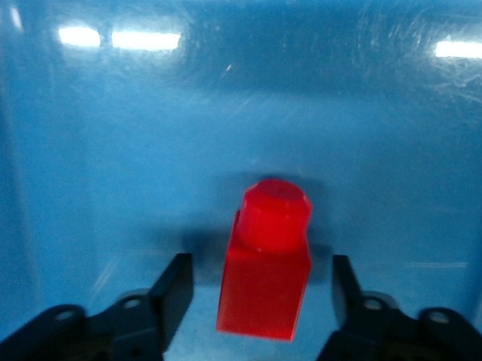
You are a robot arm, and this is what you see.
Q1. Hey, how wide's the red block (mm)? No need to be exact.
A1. 30 millimeters

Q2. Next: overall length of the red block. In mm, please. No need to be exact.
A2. 60 millimeters

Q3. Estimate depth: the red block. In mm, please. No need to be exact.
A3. 120 millimeters

